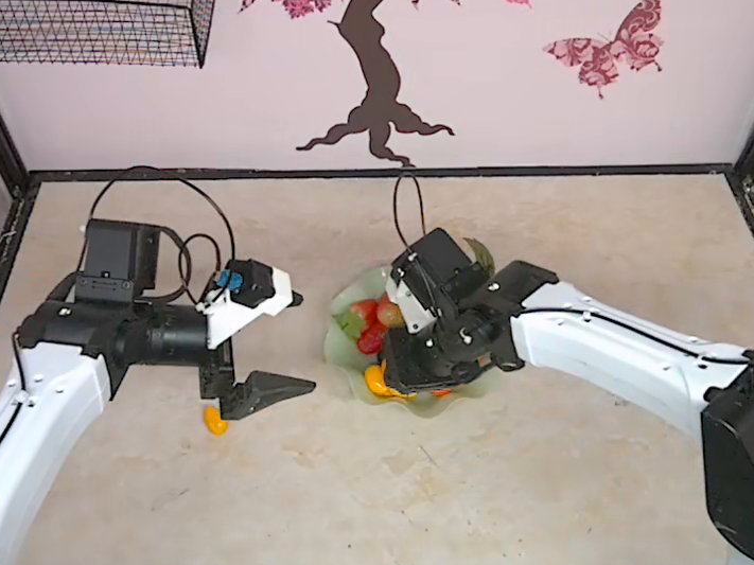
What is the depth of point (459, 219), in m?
1.18
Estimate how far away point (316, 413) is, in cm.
97.0
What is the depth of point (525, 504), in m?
0.90
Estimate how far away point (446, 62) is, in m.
1.14
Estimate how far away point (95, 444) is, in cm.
94.3
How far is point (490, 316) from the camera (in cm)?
65.2
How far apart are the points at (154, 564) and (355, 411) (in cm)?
29.1
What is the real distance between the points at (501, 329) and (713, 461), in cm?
19.5
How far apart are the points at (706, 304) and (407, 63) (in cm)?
54.9
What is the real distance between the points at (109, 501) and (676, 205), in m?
0.92
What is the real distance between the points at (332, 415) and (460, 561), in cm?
23.1
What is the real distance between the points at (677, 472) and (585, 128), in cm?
55.2
